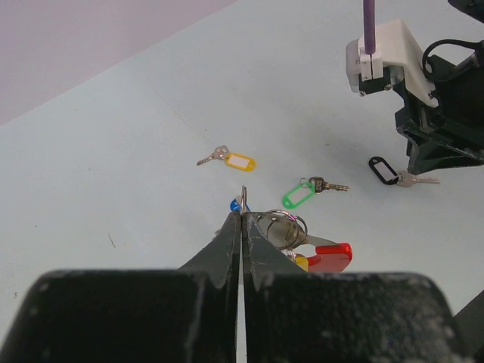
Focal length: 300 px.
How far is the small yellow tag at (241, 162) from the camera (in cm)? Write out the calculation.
Actual size: about 4.6 cm
Edge pixels: (226, 157), (255, 167)
Size in the image = sqrt((255 - 226)^2 + (167 - 157)^2) = 31 px
Depth = focal length * actual size / size in the image = 300 * 4.6 / 31 = 44.5 cm
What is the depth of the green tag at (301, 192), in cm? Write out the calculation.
Actual size: about 5.0 cm
Edge pixels: (283, 206), (313, 185)
Size in the image = sqrt((313 - 283)^2 + (206 - 185)^2) = 37 px
Depth = focal length * actual size / size in the image = 300 * 5.0 / 37 = 40.5 cm
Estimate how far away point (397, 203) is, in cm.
36.9
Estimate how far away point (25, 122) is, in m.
0.57
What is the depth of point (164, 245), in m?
0.39
